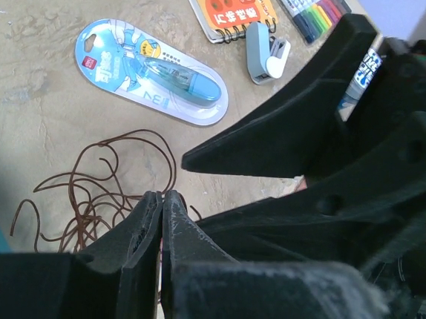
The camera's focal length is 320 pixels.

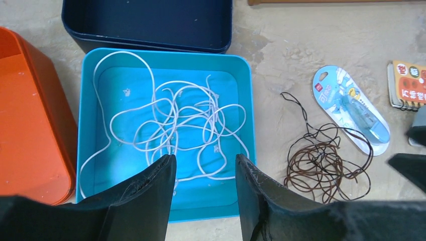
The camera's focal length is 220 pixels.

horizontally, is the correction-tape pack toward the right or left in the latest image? right
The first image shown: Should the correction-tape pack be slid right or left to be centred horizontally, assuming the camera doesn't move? right
